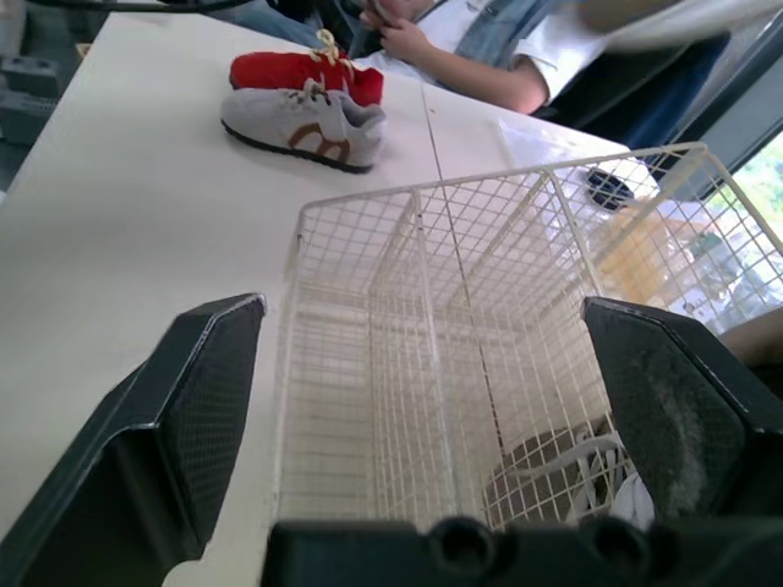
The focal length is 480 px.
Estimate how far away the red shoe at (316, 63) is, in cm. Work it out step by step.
True size ≈ 13.3 cm
Opposite edges: (245, 54), (379, 72)
Apparent size = sqrt((379 - 245)^2 + (72 - 54)^2) = 135 px
Depth = focal length * true size / apparent size = 480 * 13.3 / 135 = 47.3 cm
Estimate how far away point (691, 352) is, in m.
0.068
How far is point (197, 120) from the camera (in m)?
0.444
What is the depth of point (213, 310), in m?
0.081
